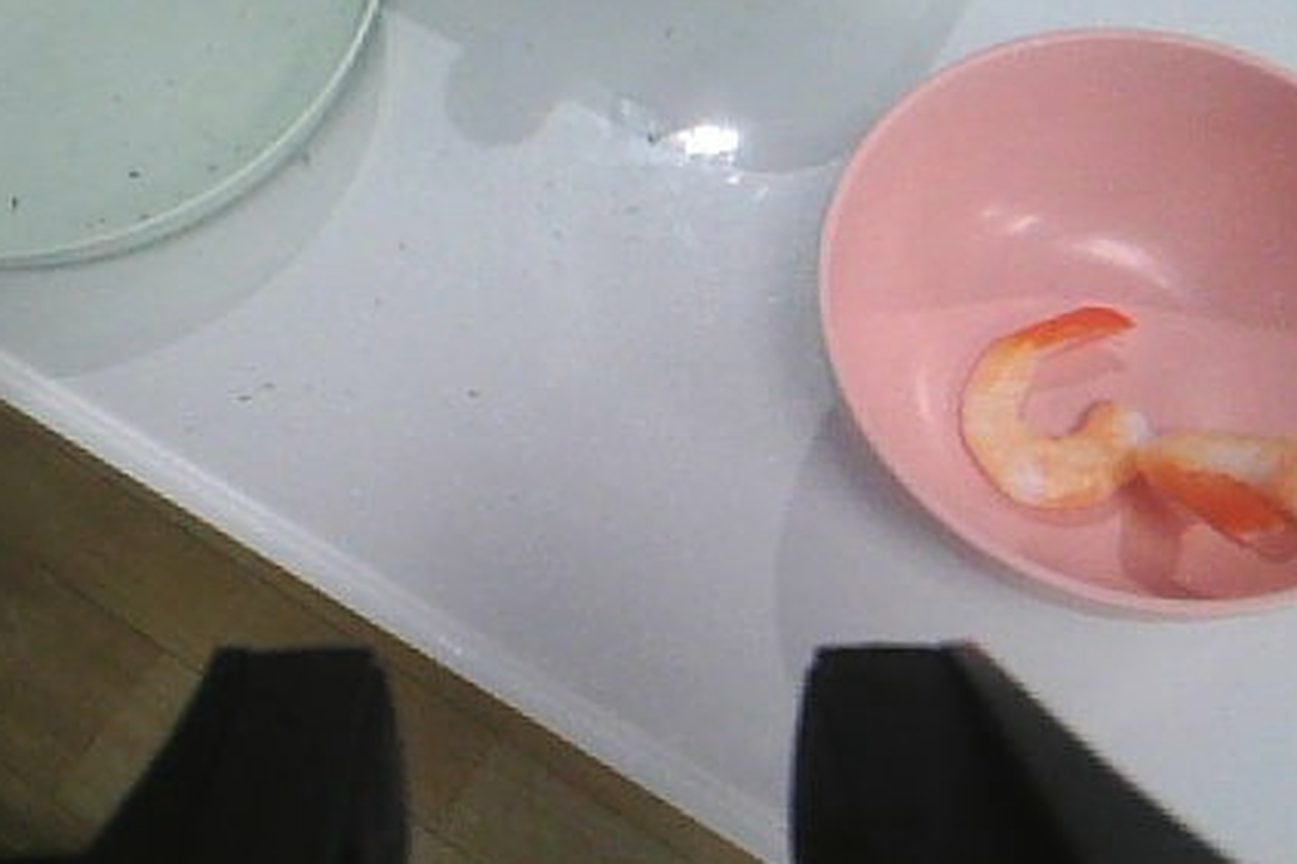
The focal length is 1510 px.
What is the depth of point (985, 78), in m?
0.344
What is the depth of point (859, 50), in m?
0.416
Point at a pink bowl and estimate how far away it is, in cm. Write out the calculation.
Pixel: (1169, 179)
Endpoints: (1026, 574), (1279, 68)
Size in pixels = √((1279 - 1026)² + (574 - 68)²) = 566 px
True size ≈ 12.6 cm
Distance from the camera = focal length × true size / size in pixels = 1510 × 12.6 / 566 = 33.6 cm
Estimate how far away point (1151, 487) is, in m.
0.344
